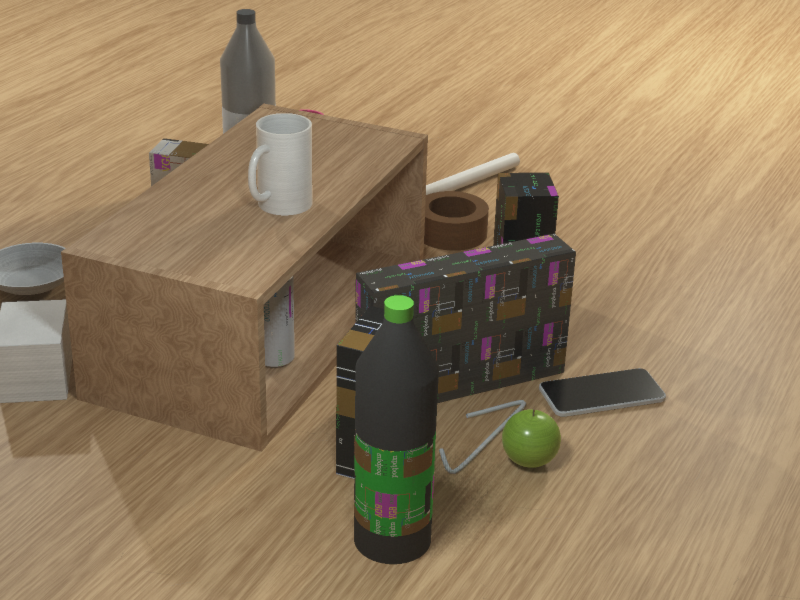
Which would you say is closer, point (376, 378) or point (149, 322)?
point (376, 378)

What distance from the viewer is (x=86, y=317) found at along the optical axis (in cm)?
173.8

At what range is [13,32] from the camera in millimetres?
3007

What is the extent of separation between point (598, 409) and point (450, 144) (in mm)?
866

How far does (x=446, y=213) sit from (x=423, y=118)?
437mm

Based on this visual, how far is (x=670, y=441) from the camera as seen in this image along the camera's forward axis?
1765 millimetres

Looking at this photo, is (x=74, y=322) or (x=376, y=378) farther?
(x=74, y=322)

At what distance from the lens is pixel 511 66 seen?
2904mm

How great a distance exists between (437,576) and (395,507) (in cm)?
9.5

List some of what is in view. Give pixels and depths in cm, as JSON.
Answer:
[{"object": "bowl", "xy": [30, 268], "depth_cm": 210.1}]

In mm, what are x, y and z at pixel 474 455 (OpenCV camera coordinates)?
(92, 192, 1721)

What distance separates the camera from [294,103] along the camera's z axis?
8.861 ft

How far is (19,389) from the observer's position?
1794mm

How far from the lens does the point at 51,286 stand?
2.020 m

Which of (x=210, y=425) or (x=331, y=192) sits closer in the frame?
(x=210, y=425)

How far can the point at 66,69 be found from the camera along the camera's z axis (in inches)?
111.28

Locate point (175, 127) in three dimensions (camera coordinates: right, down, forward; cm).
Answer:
(-41.6, -31.9, 258.6)

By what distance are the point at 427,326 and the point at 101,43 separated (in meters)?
1.494
